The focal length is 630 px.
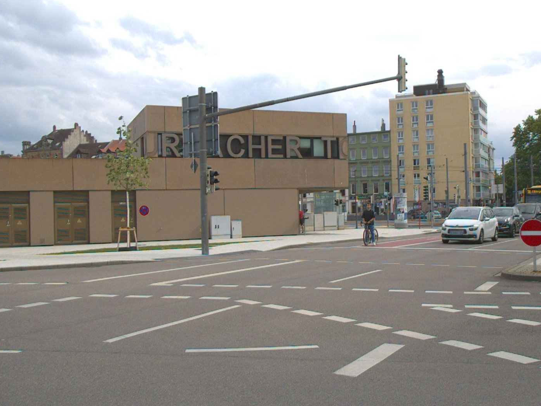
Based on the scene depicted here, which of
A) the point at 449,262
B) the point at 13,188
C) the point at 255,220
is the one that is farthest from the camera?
the point at 255,220

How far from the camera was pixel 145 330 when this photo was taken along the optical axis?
318 inches

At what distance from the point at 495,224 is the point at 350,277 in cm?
1825

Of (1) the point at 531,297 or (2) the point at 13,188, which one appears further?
(2) the point at 13,188

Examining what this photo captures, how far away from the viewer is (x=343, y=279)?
536 inches

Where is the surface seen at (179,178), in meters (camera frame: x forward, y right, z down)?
(37.32, -5.33, -1.34)

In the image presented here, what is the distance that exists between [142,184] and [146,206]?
22.3ft

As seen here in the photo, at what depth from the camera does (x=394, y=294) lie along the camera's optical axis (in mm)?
11109

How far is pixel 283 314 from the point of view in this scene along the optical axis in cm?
913

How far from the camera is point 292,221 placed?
39625 mm

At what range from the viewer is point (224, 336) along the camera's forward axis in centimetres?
766

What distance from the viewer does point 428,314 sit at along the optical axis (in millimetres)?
8917

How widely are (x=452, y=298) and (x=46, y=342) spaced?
645 cm

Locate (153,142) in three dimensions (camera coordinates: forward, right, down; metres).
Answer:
(36.90, -6.73, -3.36)

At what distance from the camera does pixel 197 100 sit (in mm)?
25421

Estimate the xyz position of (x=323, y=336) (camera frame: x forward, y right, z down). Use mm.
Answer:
(7548, 641, 1537)

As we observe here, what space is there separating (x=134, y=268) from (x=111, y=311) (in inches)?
337

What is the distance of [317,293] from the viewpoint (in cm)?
1136

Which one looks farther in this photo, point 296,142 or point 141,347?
point 296,142

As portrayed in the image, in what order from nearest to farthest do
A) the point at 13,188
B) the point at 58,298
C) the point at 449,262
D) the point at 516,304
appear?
the point at 516,304
the point at 58,298
the point at 449,262
the point at 13,188

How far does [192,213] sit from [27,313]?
2791 cm

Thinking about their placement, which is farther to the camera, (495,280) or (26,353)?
(495,280)

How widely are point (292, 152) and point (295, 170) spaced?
3.72 ft
